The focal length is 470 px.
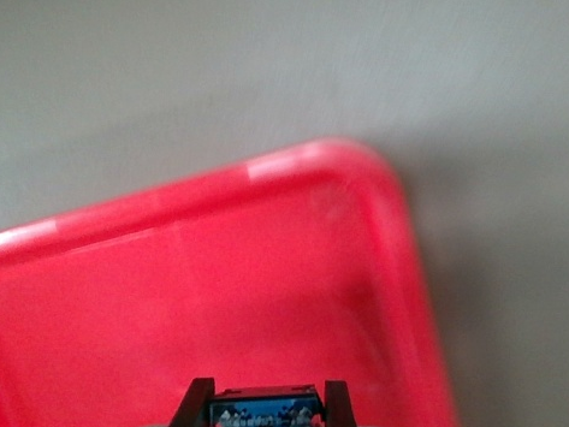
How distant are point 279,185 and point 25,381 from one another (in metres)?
0.236

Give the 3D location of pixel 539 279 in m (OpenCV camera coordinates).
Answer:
(0.136, 0.035, 0.242)

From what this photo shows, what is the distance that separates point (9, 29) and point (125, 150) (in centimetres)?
9.8

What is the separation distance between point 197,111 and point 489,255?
177 millimetres

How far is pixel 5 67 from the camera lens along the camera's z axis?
28.4 cm

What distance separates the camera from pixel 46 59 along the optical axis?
10.94 inches

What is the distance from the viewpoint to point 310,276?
0.876 ft

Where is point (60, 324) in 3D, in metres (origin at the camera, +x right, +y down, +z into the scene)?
(-0.149, 0.074, 0.311)

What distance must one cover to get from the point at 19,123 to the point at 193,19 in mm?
127

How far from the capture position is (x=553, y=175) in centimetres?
23.1

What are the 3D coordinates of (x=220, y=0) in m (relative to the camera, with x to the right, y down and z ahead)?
(-0.034, -0.113, 0.250)

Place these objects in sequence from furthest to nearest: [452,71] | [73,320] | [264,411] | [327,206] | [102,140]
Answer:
[73,320], [102,140], [327,206], [452,71], [264,411]

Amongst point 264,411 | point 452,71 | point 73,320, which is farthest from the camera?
point 73,320

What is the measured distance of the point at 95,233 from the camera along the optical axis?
281mm

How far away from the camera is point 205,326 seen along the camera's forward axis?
0.288 meters

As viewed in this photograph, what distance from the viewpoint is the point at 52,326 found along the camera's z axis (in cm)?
31.2

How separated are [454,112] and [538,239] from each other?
8.0 cm

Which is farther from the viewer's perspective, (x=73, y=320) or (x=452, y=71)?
(x=73, y=320)

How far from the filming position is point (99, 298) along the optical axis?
30.1cm

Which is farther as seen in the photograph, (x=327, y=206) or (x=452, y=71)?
(x=327, y=206)

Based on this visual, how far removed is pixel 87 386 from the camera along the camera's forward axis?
31.6cm

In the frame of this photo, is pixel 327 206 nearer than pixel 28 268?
Yes

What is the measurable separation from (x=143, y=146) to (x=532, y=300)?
233mm
